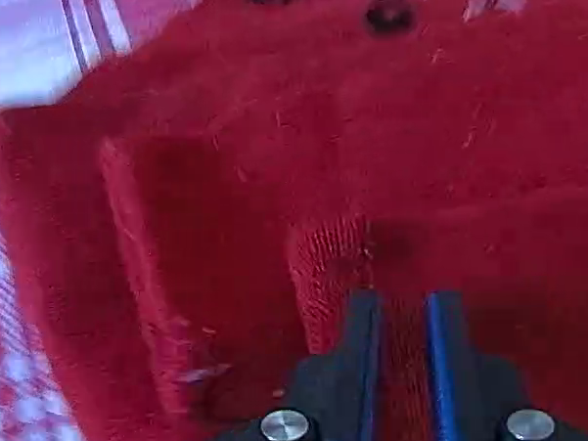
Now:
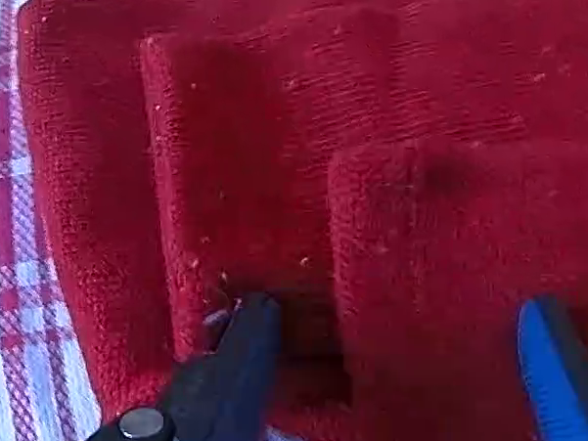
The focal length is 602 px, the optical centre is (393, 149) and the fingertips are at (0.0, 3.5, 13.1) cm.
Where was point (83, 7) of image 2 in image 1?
[42, 117]
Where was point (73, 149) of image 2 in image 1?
[48, 249]
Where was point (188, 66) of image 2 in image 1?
[148, 167]
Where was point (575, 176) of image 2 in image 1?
[515, 227]
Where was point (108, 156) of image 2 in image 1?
[81, 253]
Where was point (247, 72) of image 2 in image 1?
[203, 166]
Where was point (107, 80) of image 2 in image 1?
[72, 183]
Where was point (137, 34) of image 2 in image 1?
[96, 141]
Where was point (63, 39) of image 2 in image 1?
[26, 149]
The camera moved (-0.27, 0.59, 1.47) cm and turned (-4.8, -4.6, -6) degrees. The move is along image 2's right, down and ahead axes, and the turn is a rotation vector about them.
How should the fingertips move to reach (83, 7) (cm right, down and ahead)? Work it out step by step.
Same point in image 1: (42, 117)
Lens distortion: too large to triangulate
Depth ≈ 16.6 cm
Right of the camera ≈ -9.7 cm
Down from the camera ≈ -4.4 cm
From the fingertips = (right, down, depth) - fingertips = (-9.7, -4.4, 16.6) - (0.0, 3.5, 13.1) = (-9.7, -7.9, 3.5) cm
Between the fingers? no
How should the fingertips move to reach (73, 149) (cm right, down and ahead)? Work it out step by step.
Same point in image 1: (48, 249)
Lens distortion: too large to triangulate
Depth ≈ 13.8 cm
Right of the camera ≈ -8.2 cm
Down from the camera ≈ 0.0 cm
From the fingertips = (right, down, depth) - fingertips = (-8.2, 0.0, 13.8) - (0.0, 3.5, 13.1) = (-8.2, -3.5, 0.7) cm
Between the fingers? no
